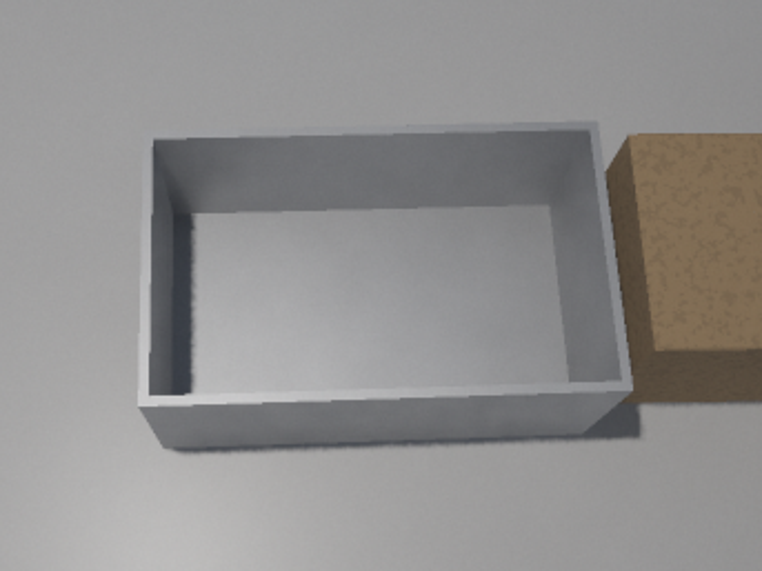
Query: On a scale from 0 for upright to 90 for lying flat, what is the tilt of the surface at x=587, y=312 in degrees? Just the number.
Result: 0
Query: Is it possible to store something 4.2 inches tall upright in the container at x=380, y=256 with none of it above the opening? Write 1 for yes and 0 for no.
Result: 0
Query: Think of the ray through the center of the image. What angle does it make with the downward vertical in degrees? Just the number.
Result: 19
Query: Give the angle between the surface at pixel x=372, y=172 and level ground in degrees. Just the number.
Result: 90
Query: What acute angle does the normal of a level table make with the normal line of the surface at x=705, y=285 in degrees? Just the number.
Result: 0
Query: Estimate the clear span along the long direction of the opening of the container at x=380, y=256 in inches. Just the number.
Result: 6.3
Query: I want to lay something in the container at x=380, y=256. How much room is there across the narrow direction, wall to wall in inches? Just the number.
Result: 3.7
